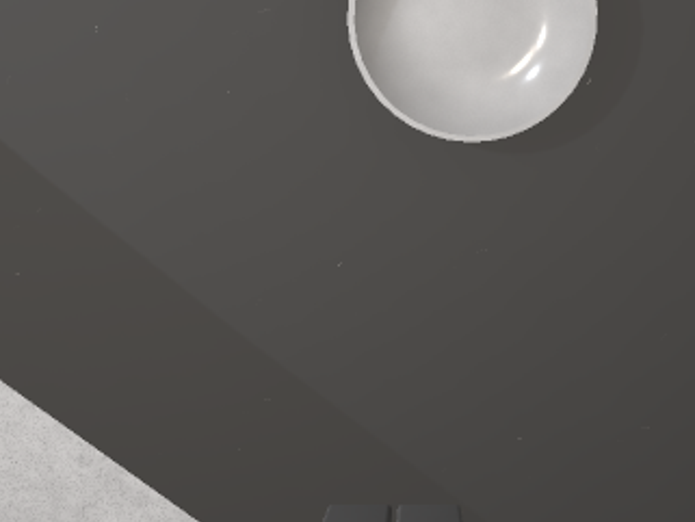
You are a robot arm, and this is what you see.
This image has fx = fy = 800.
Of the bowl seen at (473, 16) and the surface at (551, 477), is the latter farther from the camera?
yep
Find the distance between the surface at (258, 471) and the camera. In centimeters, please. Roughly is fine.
approximately 55 centimeters
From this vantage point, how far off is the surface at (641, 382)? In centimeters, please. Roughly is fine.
approximately 48 centimeters
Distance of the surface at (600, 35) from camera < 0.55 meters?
yep
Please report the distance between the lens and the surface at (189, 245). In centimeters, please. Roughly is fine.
approximately 47 centimeters
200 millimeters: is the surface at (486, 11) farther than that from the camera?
yep
